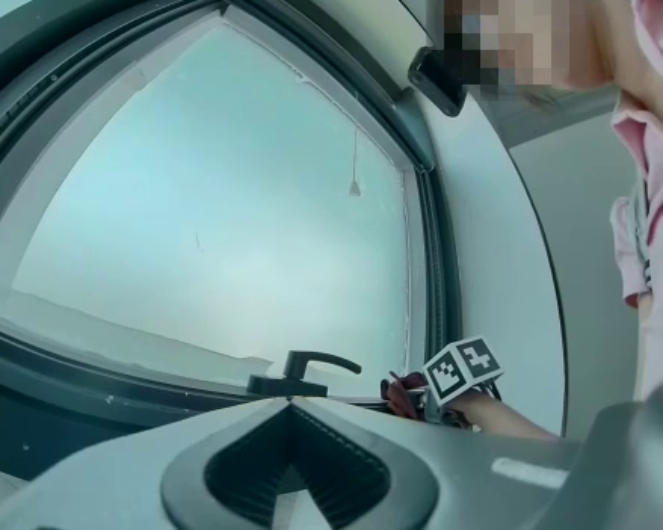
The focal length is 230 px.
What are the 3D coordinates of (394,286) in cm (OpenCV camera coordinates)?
(16.0, 5.2, 58.1)

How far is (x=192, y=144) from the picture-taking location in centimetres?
26.9

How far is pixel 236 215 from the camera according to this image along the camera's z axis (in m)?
0.296

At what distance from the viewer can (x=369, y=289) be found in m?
0.488

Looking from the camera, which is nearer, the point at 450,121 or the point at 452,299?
the point at 452,299

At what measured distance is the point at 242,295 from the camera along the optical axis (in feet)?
0.895

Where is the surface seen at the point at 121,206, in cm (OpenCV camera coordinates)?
(-22.8, -7.3, 18.6)

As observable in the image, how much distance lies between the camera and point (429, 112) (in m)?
0.977

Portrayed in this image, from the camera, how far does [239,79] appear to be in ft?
1.215

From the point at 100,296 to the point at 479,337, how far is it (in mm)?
474

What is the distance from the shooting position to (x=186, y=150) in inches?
10.28

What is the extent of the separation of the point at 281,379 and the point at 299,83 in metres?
0.671

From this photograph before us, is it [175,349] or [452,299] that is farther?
[452,299]

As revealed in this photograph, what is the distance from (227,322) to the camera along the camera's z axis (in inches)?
9.79

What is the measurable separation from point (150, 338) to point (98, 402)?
10.2 cm

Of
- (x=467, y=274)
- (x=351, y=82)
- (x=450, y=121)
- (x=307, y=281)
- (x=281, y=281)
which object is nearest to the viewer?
(x=281, y=281)

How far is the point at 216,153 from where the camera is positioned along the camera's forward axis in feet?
0.971

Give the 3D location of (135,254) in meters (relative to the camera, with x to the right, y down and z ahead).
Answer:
(-0.207, -0.016, 0.189)

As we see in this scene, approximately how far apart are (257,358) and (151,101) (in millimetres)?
400

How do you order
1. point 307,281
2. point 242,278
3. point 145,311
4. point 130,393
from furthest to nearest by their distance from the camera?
point 307,281 > point 242,278 > point 145,311 > point 130,393

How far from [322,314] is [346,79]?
59.8 cm

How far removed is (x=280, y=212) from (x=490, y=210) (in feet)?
2.121

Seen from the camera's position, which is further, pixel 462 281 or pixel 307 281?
pixel 462 281
